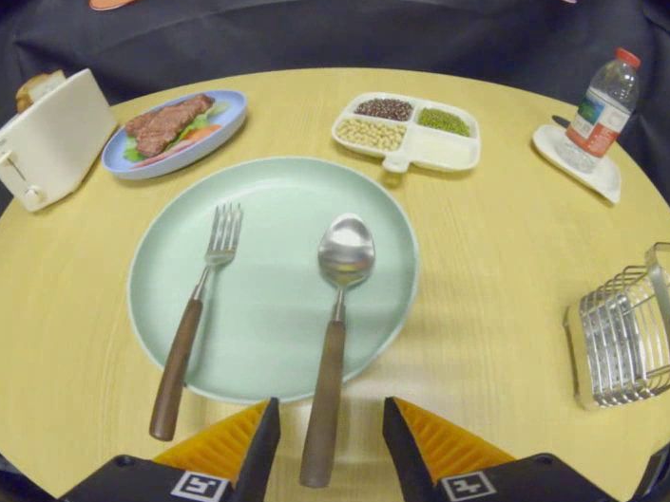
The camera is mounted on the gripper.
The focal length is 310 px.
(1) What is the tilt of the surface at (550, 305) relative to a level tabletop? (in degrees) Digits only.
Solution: 0
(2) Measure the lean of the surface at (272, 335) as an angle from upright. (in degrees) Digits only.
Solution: 86
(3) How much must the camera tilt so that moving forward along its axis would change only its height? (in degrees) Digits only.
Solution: 33
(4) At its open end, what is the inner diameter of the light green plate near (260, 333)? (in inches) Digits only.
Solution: 8
